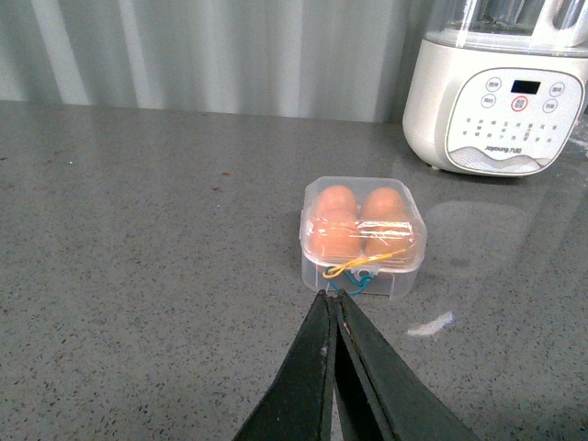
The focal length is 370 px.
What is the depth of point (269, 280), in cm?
31.5
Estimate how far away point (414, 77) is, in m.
0.54
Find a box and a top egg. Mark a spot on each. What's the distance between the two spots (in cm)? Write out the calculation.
Box: pixel (362, 225), depth ~ 29.0 cm
Top egg: pixel (337, 197), depth ~ 32.6 cm
Difference across the image ~ 3.0 cm
Depth difference = 32.6 - 29.0 = 3.6 cm
Straight-line distance = sqrt(difference across the image**2 + depth difference**2) = sqrt(3.0**2 + 3.6**2) = 4.7 cm
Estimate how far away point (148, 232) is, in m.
0.37
